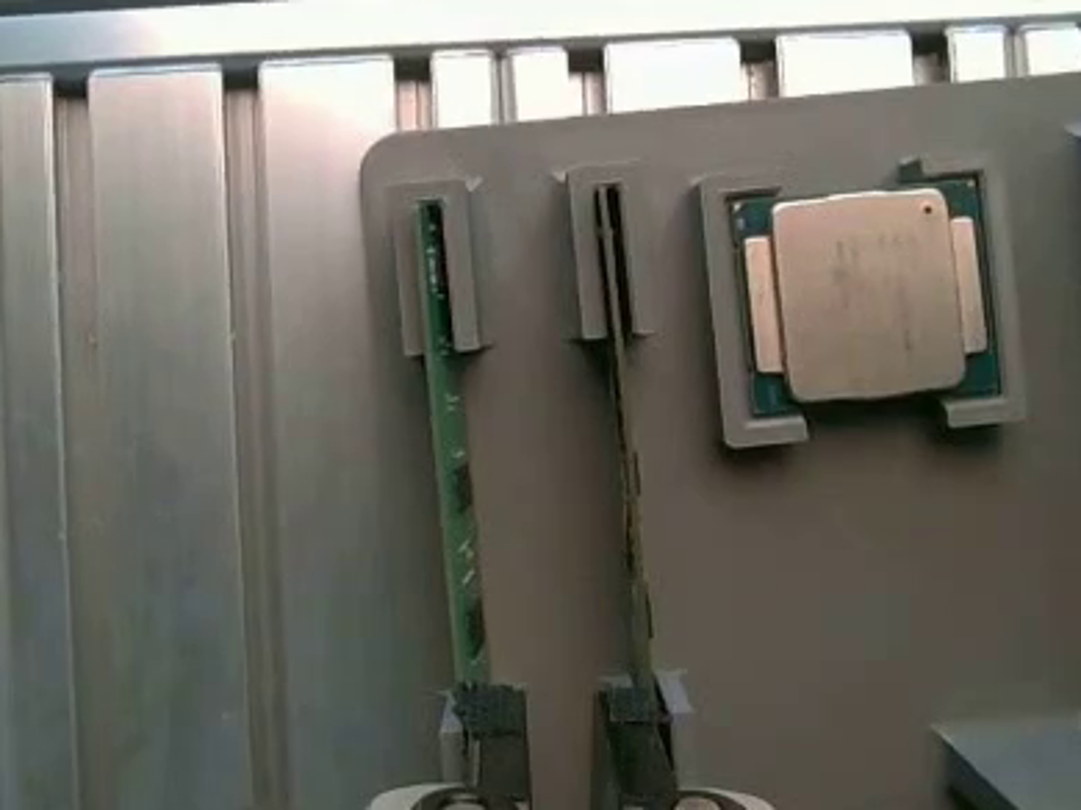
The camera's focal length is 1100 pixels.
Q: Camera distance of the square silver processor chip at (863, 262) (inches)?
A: Somewhere near 9.0 in.
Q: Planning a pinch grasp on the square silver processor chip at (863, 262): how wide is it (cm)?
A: It's about 3.7 cm across.
